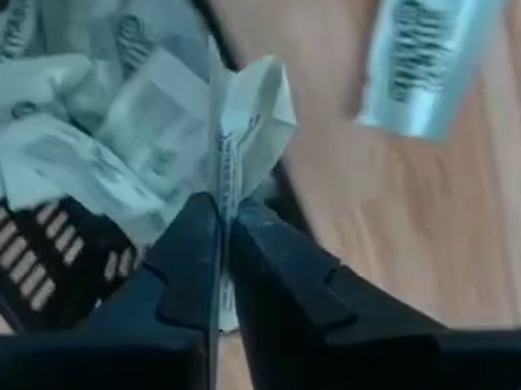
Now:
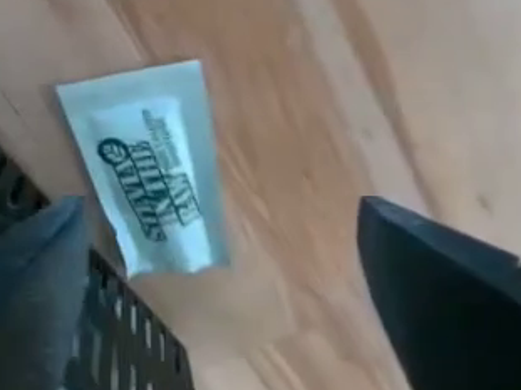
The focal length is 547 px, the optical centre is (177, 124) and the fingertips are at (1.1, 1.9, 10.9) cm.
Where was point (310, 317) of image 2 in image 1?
[396, 182]
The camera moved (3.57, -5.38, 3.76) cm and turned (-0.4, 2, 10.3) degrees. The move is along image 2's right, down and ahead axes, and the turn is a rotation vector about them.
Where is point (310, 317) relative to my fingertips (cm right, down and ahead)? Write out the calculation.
Match in image 1: (396, 182)
Lens distortion: small
With the camera's turn undone = (396, 182) rotated by (0.4, -2, -10.3) degrees = (381, 140)
Disparity in y = 140 − 317 = -177 px
Pixels from centre = 140 − 124 = 16 px
Depth = (focal length × move down − pixels from centre × move ahead) / disparity = (547 × (-5.38) − 16 × 3.76) / (-177) = (-2942.86 − 60.16) / (-177) = -3003.02 / (-177) = 17.0 cm
Right of the camera = (x − centre x) × depth / focal length = (310 − 177) × 17.0 / 547 = 4.1 cm
Down from the camera = (y − centre y) × depth / focal length = (317 − 124) × 17.0 / 547 = 6.0 cm
From the fingertips = (right, down, depth) − fingertips = (4.1, 6.0, 17.0) − (1.1, 1.9, 10.9) = (3.0, 4.1, 6.1) cm
Between the fingers? no
